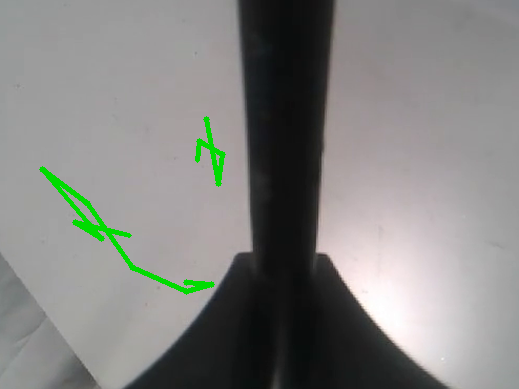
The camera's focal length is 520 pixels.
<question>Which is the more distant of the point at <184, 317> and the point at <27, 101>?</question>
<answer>Looks like the point at <184, 317>.</answer>
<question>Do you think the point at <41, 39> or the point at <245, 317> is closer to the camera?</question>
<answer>The point at <245, 317>, by the look of it.</answer>
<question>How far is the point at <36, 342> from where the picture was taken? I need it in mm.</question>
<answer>Estimated at 732 millimetres.</answer>
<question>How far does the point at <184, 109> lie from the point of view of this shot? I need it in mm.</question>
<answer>It's 181 millimetres away.</answer>
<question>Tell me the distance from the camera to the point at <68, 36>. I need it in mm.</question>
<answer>It's 183 millimetres away.</answer>
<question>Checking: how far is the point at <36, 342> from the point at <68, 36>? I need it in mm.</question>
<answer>Around 647 millimetres, point to point.</answer>
